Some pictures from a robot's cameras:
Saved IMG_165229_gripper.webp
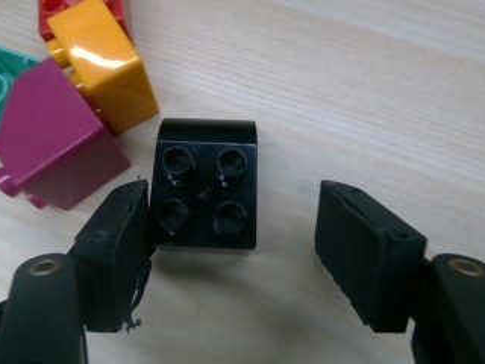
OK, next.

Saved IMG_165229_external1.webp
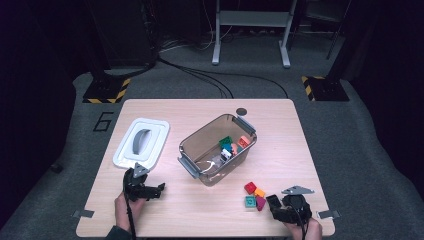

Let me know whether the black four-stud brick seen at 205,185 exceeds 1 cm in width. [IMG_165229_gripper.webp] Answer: Yes.
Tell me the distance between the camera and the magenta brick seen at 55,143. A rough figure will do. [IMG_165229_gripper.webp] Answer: About 9 cm.
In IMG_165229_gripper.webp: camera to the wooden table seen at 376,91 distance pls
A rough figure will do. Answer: About 13 cm.
